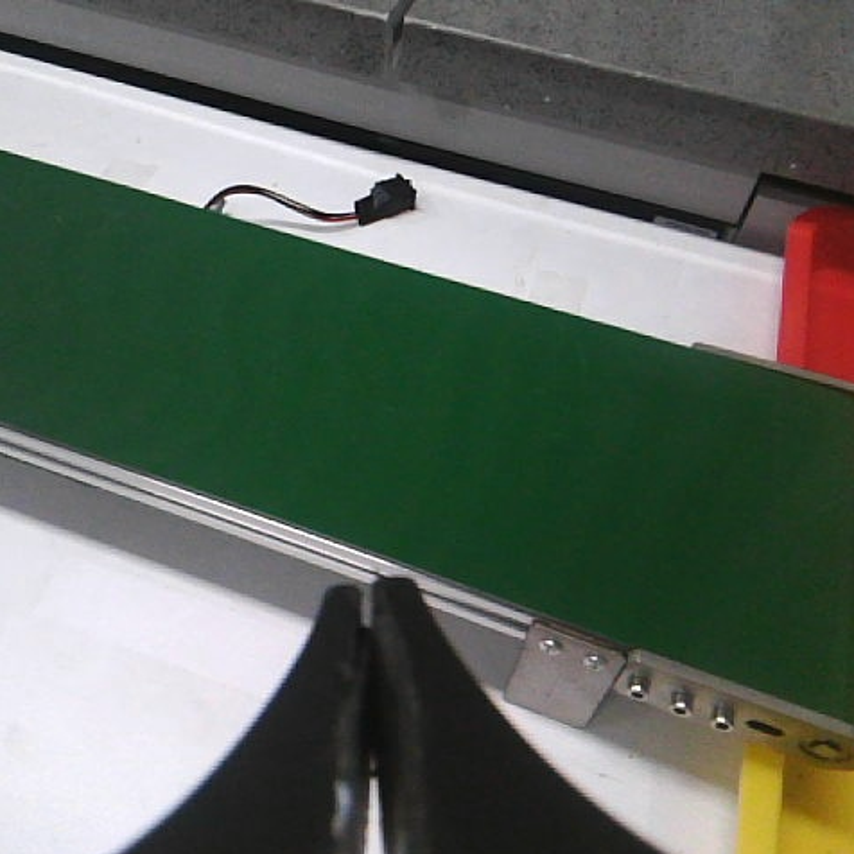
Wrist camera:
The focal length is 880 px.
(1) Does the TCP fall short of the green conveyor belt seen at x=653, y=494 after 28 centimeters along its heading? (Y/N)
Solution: N
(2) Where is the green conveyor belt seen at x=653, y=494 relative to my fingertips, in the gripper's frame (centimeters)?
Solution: Right by 10.7 centimeters / down by 7.9 centimeters / forward by 21.1 centimeters
